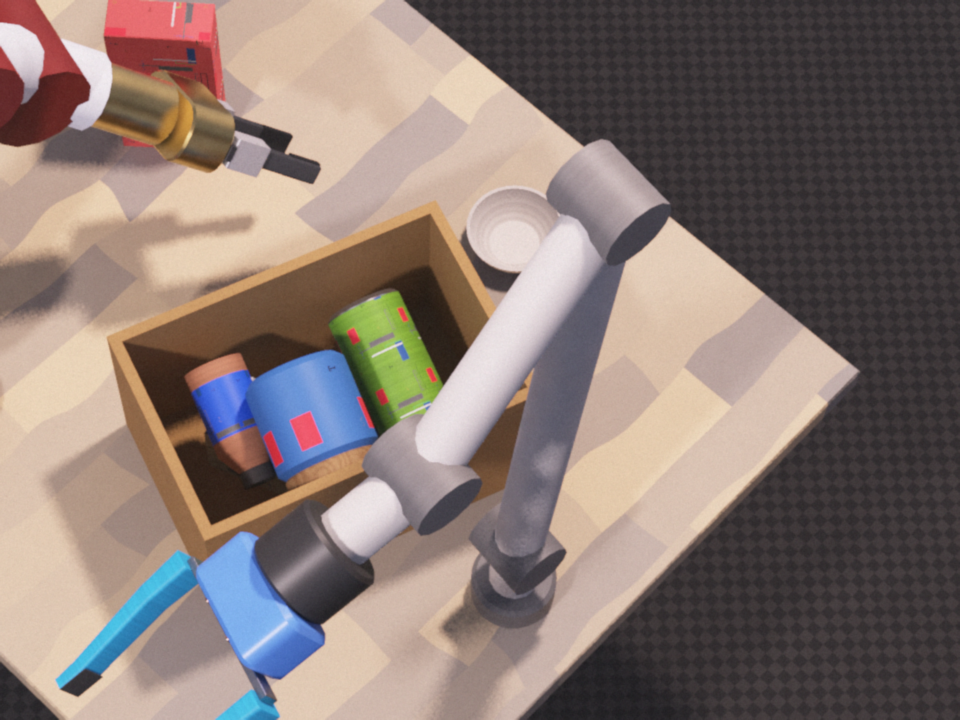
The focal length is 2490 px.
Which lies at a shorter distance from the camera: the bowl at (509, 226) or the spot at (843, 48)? The bowl at (509, 226)
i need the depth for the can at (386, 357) 2.08 m
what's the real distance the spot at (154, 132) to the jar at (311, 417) 0.27 m
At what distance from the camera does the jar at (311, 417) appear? 2.00 m
